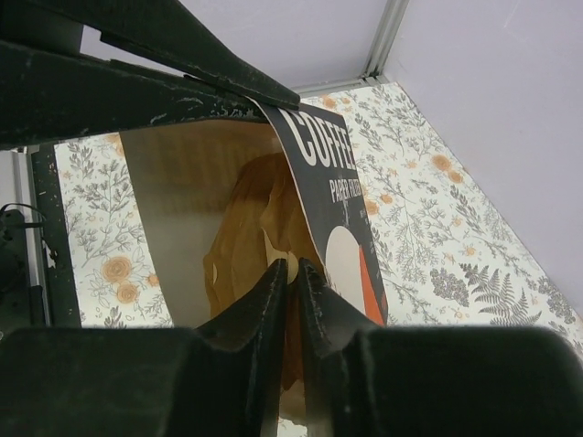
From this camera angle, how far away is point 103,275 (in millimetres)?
497

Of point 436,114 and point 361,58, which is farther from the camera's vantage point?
point 361,58

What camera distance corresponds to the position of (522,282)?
1.927 ft

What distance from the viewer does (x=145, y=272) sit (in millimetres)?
509

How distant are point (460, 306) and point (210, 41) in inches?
22.27

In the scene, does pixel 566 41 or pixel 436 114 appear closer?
pixel 566 41

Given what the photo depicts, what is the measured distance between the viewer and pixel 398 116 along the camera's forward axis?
0.758 m

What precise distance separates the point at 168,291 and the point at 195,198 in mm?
43

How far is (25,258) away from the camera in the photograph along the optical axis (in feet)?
1.593

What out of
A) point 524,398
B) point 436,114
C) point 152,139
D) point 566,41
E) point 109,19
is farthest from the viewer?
point 436,114

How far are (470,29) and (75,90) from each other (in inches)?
27.71

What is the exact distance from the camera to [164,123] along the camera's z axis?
98mm

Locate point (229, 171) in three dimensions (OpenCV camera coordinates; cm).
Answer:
(-3.0, -2.3, 17.5)

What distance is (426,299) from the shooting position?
0.548 m

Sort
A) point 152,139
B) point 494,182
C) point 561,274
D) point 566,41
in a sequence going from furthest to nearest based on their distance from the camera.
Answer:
point 494,182, point 561,274, point 566,41, point 152,139

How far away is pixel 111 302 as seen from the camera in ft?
1.576

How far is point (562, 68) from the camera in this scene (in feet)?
1.628

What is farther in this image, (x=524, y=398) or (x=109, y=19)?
(x=109, y=19)

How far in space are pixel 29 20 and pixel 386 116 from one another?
2.471 ft

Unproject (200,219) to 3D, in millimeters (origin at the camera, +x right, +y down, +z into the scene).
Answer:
(-42, 1, 167)

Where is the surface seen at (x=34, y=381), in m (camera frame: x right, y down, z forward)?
(-0.022, 0.014, 0.031)

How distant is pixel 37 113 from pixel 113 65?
0.072 ft

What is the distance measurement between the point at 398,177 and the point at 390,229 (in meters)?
0.119
